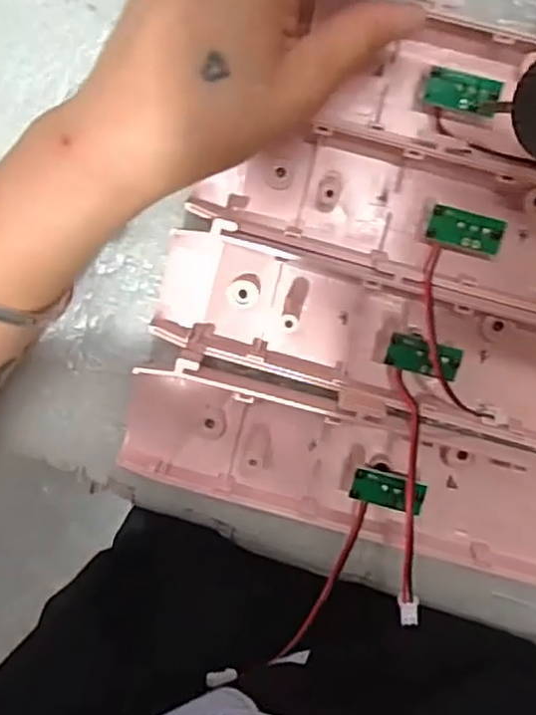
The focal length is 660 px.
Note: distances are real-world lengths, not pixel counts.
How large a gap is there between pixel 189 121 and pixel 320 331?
0.125 metres

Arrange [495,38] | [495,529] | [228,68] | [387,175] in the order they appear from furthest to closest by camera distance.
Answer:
[495,529] > [387,175] > [495,38] > [228,68]

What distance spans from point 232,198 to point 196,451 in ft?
0.363

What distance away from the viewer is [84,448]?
307mm

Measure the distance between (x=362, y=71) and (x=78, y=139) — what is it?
0.133 metres

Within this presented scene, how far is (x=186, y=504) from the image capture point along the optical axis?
30.9 cm

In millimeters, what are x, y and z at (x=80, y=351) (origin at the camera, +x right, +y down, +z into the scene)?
(-84, -4, 297)

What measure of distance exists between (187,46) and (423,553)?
0.221 metres

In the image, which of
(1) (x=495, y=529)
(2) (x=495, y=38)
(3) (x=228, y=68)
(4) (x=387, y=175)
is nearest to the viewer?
(3) (x=228, y=68)

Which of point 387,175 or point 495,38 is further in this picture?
point 387,175

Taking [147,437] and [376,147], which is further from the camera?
[147,437]

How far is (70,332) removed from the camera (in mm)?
295

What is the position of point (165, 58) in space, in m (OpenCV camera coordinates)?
(-0.030, -0.088, 0.182)

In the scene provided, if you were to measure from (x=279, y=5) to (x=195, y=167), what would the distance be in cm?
5.3

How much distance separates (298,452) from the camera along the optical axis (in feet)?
0.971

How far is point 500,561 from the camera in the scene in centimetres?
29.2

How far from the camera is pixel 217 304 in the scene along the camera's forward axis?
286 millimetres

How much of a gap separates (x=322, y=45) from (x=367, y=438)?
6.56 inches

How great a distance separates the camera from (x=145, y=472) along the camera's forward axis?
296 millimetres

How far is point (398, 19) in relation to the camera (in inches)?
8.50

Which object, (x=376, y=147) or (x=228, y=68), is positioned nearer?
(x=228, y=68)

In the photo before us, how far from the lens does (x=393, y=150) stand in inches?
10.17

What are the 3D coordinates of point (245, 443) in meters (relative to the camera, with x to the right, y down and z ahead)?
(-0.010, 0.035, 0.295)
